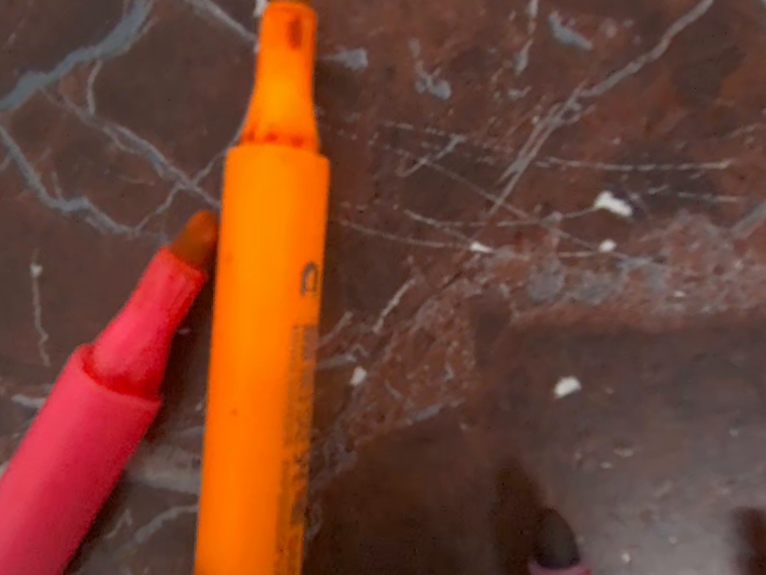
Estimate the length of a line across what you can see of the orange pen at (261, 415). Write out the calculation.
Real size ≈ 1.4 cm
Opposite edges: (207, 412), (311, 419)
Size in pixels = √((311 - 207)² + (419 - 412)²) = 104 px
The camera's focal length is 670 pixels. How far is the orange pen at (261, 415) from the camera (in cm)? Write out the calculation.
Depth = focal length · real size / size in pixels = 670 · 1.4 / 104 = 9.0 cm
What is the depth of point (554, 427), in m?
0.099
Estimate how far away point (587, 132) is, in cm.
9.8
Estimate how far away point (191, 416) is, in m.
0.106
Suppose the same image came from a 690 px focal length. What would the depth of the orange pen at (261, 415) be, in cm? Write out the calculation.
Depth = focal length · real size / size in pixels = 690 · 1.4 / 104 = 9.3 cm
